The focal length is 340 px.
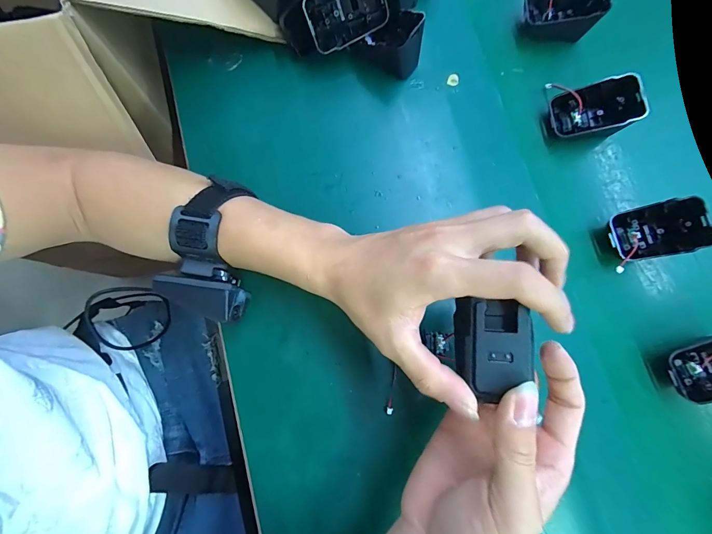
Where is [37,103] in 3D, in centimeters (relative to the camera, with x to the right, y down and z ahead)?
(-24.6, -12.6, 26.1)

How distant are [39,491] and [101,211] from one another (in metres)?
0.198

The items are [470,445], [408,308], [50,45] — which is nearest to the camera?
[408,308]

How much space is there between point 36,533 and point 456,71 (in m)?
0.487

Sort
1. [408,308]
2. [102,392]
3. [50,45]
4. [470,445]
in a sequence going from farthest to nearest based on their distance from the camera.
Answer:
[102,392] → [50,45] → [470,445] → [408,308]

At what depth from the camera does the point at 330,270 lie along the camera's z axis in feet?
0.708

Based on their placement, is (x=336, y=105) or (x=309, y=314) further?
(x=336, y=105)

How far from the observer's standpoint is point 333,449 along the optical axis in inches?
10.45

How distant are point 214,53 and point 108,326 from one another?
1.073 feet

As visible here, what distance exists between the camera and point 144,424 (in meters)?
0.332

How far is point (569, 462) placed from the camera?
190 mm

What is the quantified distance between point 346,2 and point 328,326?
287 millimetres

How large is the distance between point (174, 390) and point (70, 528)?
138 millimetres

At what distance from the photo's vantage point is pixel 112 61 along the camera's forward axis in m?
0.289

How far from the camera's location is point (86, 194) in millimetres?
245

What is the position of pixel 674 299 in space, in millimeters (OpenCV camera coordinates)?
(286, 30, 303)

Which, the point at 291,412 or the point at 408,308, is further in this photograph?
the point at 291,412

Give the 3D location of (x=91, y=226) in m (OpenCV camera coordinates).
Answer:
(-0.197, -0.030, 0.251)

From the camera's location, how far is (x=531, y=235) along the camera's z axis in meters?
0.185

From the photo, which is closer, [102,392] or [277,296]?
[277,296]

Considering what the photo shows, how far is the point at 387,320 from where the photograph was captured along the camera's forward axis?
19.6 cm

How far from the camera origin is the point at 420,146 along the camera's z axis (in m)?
0.315
